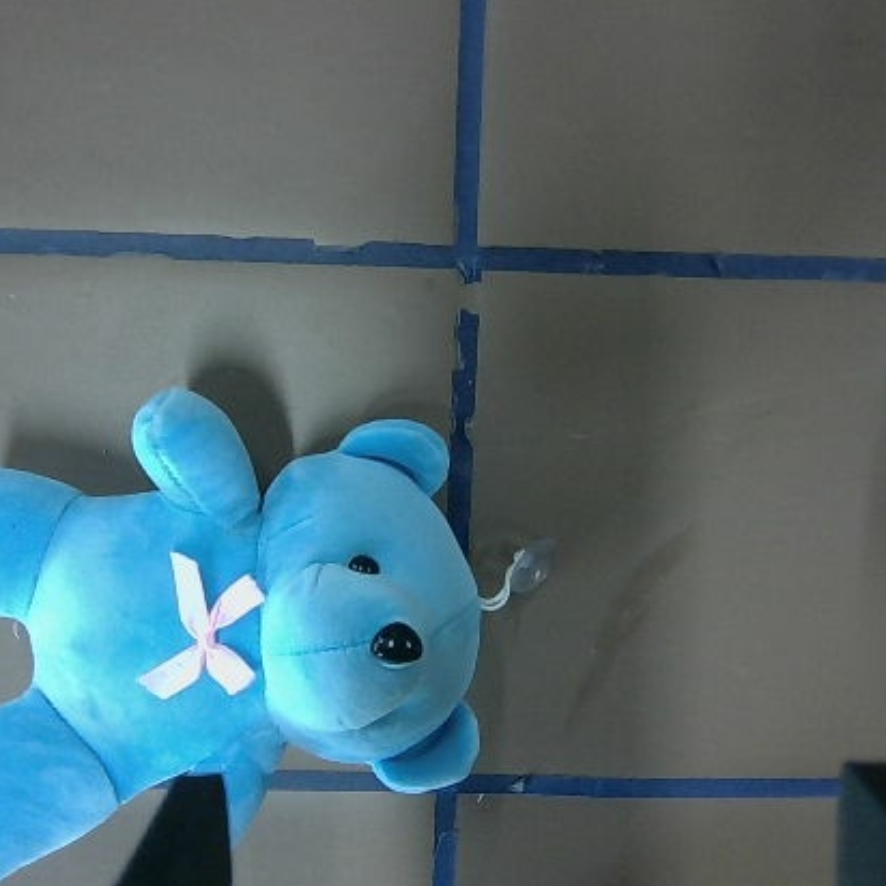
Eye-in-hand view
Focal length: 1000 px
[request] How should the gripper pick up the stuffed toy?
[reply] Close gently around its soft body or an arm, and avoid pulling on the bow or the string at its head.
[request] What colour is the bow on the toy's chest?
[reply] The bow is pale pink.
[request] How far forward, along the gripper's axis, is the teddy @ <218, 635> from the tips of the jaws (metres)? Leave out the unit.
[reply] 0.218
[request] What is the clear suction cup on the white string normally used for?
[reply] Hanging the toy on a smooth surface, such as a window
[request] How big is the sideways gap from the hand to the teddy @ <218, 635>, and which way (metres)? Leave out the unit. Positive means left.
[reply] 0.103
